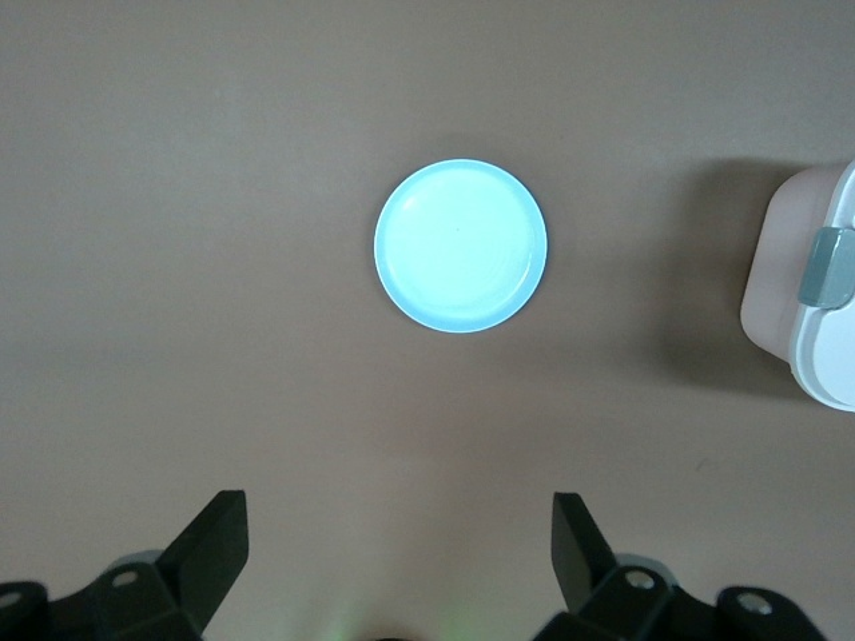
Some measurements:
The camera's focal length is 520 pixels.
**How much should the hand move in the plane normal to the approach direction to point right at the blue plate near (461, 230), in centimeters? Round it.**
4cm to the right, 13cm up

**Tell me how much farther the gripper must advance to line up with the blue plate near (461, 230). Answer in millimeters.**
~416mm

